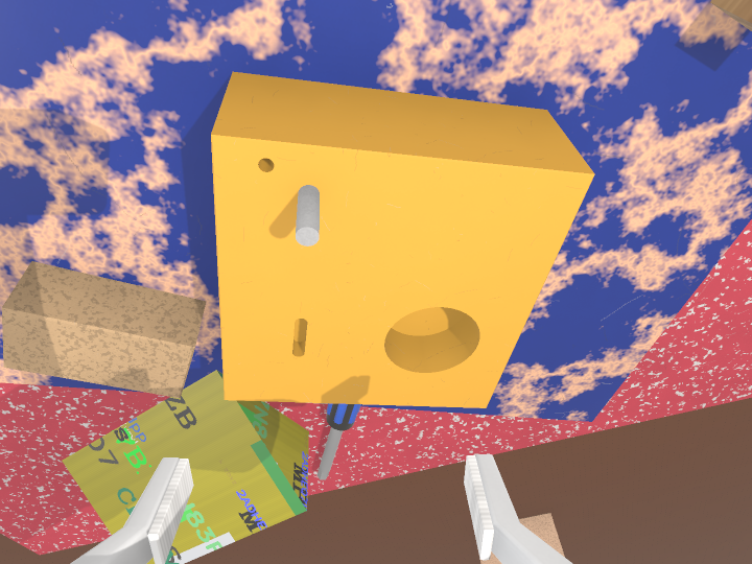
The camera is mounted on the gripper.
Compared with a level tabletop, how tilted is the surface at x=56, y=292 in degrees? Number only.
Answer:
90
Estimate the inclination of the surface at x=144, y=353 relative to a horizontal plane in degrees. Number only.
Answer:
0
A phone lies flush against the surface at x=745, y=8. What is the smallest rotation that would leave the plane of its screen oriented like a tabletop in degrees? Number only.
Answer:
90
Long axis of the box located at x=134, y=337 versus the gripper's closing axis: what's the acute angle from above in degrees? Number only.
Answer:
22
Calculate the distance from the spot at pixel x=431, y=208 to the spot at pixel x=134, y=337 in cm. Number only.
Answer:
14
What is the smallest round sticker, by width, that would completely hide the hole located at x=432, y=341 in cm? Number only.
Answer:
4
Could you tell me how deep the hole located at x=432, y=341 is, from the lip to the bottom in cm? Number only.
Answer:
2
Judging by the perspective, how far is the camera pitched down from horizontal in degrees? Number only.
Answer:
49
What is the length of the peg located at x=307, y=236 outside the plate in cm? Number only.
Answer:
2
